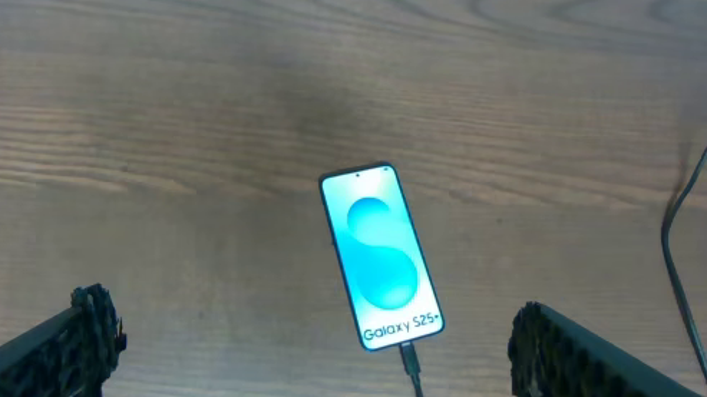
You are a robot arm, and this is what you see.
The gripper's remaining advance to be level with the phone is 27.7cm.
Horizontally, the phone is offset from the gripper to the right.
